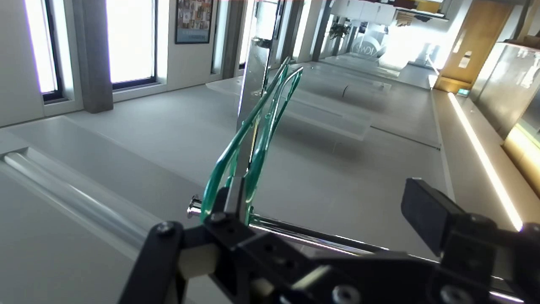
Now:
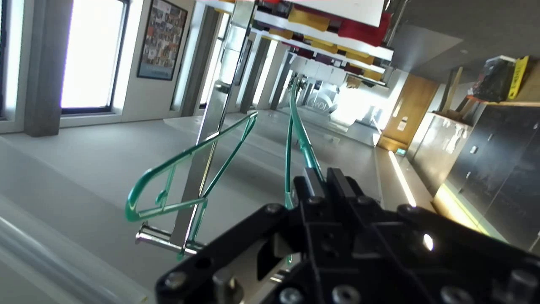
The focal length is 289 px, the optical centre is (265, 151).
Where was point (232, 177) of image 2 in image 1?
[278, 135]
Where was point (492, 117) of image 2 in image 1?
out of view
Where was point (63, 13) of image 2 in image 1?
out of view
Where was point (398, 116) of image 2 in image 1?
[460, 52]
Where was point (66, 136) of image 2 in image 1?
[120, 110]
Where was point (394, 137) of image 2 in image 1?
[454, 76]
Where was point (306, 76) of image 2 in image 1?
[349, 19]
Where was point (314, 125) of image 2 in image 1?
[361, 73]
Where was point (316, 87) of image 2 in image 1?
[361, 30]
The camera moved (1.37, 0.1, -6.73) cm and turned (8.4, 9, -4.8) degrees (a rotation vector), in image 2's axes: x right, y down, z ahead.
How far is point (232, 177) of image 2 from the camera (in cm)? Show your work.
In image 1: (278, 135)
Lens distortion: small
Without the rotation = (278, 135) rotated by (-8.4, -9, 4.8) degrees = (232, 177)
Disparity in x = 232 - 232 = 0 px, too small to triangulate
Estimated depth ≈ 408.2 cm
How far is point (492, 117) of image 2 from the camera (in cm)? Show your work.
In image 1: out of view, so can't triangulate
Estimated depth ≈ 474.0 cm
